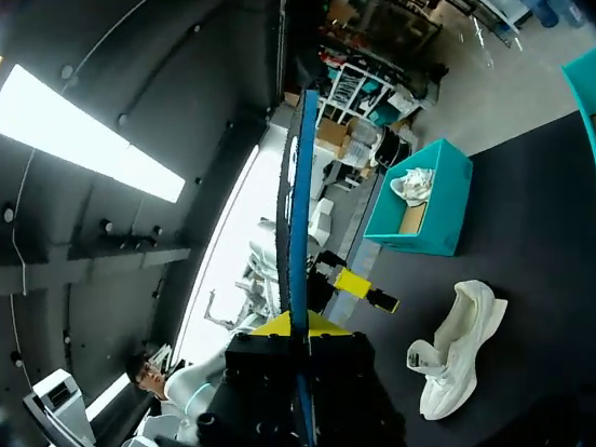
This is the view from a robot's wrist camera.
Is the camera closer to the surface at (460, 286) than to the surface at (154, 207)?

yes

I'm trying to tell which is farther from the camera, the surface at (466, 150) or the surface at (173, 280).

the surface at (173, 280)

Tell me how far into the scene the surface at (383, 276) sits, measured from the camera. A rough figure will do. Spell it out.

eighty-two centimetres

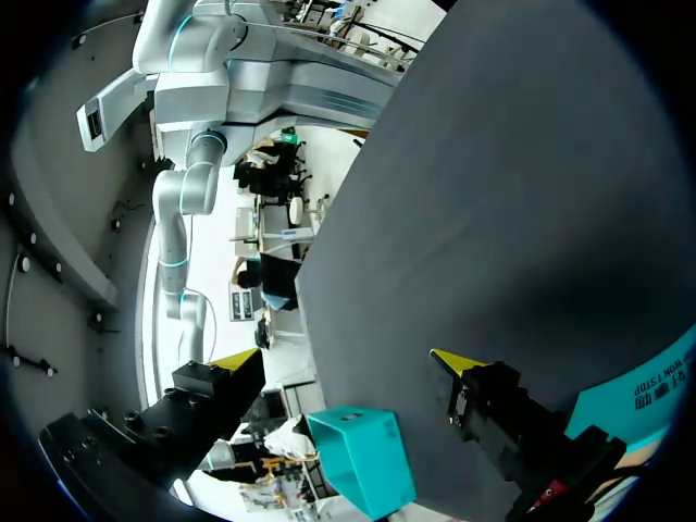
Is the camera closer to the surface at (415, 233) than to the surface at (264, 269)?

yes

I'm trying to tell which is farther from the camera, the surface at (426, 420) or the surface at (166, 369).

the surface at (166, 369)

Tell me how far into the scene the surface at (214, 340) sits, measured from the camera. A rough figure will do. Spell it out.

two hundred sixty-two centimetres

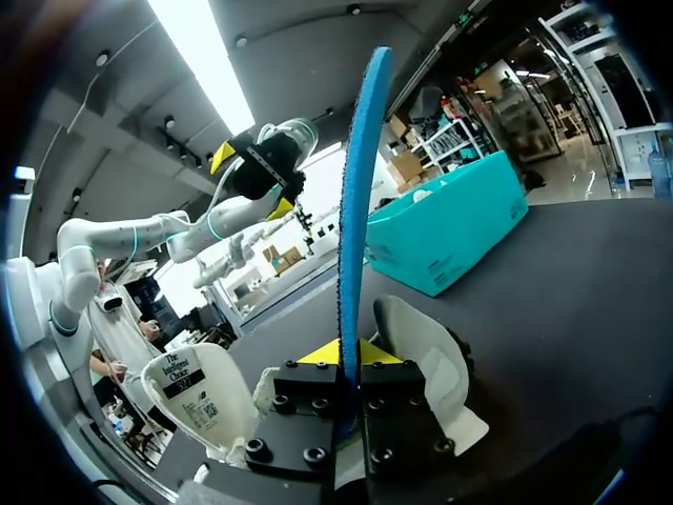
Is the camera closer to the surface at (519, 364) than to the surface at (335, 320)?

yes

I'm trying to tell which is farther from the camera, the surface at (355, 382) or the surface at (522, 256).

the surface at (522, 256)

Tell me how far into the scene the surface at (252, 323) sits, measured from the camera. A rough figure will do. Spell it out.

one hundred fourteen centimetres

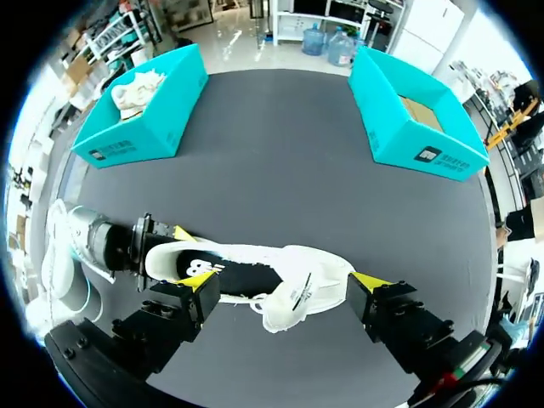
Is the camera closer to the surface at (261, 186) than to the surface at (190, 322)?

no

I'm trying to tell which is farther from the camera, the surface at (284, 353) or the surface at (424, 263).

the surface at (424, 263)

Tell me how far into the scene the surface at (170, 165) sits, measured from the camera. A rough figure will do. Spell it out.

thirty-two centimetres

